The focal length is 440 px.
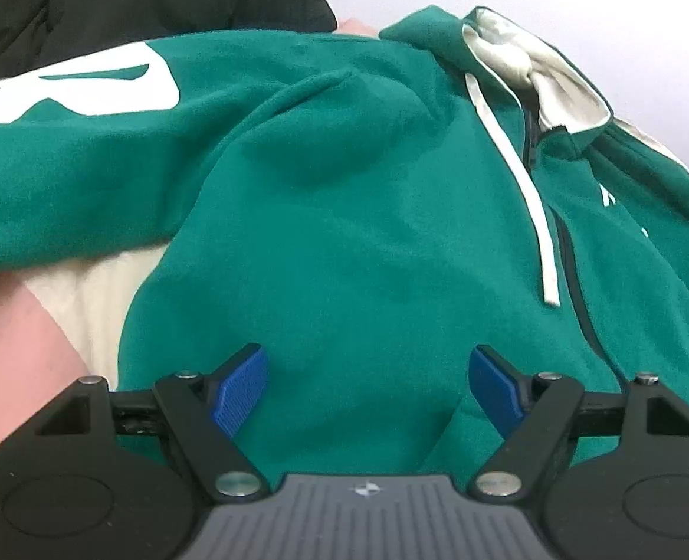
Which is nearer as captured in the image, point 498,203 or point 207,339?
point 207,339

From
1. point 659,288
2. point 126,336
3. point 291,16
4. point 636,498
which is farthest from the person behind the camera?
point 291,16

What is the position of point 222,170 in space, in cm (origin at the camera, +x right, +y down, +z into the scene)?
(-6.2, -5.4, 21.4)

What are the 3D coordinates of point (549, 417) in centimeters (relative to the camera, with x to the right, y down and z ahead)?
(4.1, 2.9, 8.0)

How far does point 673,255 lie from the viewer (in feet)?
1.174

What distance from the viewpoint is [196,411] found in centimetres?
8.7

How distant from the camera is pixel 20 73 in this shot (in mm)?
255

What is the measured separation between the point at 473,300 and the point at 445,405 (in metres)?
0.063

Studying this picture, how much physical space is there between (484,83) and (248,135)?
0.304 meters

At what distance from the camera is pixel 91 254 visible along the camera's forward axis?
0.602ft

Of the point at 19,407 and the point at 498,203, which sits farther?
the point at 498,203

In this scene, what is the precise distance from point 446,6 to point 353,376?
1.392m

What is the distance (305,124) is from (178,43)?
160mm

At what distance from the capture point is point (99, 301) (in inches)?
7.10

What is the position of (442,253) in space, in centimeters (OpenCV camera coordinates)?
(5.4, -1.4, 24.0)

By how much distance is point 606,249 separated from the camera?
0.325 m

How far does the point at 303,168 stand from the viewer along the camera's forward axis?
0.246 m

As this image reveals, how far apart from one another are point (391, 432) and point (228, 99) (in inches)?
8.60

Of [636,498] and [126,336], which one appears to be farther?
[126,336]

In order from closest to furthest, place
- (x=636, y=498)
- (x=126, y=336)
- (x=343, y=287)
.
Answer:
(x=636, y=498) < (x=126, y=336) < (x=343, y=287)

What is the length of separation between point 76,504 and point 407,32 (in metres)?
0.543

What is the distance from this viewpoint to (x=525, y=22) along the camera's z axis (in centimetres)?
116.8

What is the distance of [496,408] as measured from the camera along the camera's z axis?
0.119 meters
